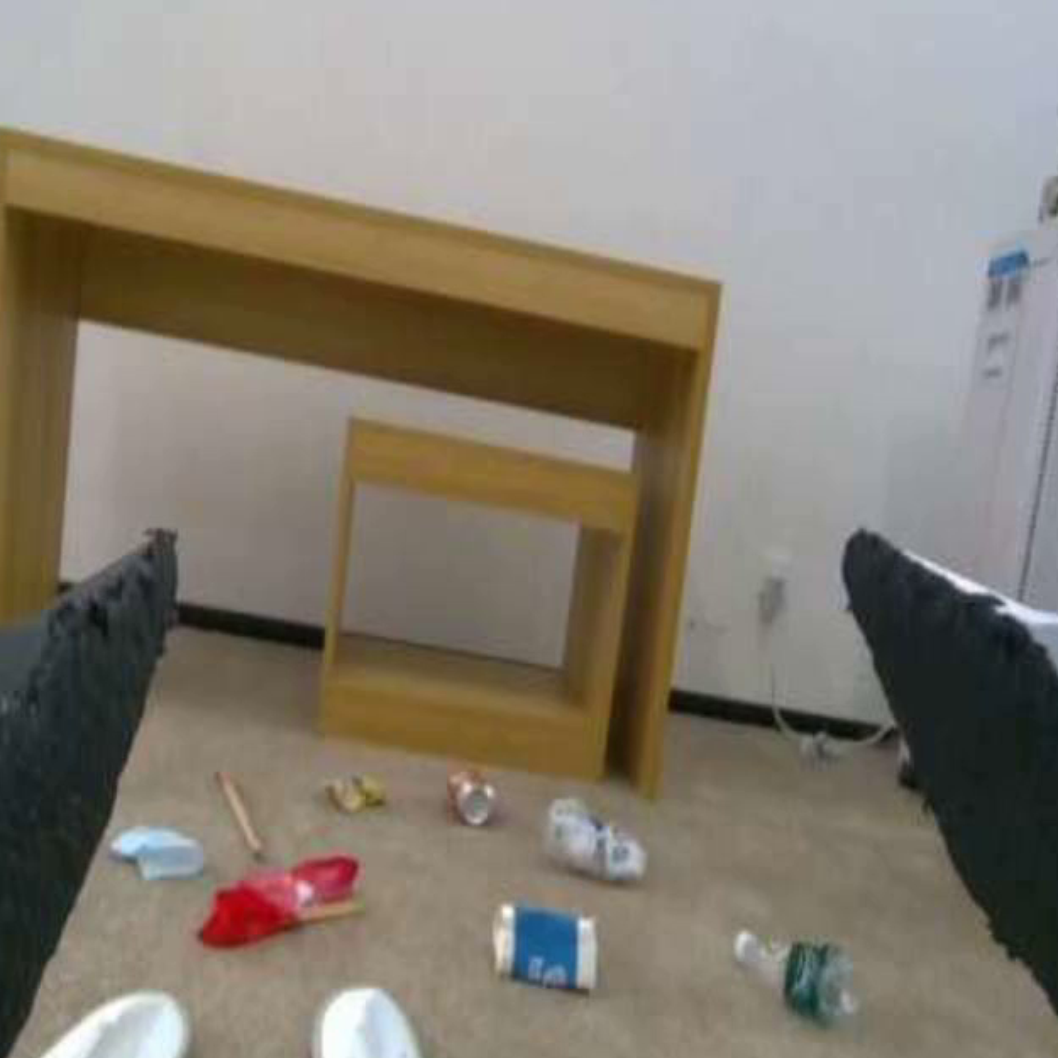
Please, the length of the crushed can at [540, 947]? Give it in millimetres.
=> 124
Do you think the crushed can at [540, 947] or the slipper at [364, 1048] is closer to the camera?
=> slipper
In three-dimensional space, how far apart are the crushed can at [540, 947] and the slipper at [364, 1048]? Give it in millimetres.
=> 281
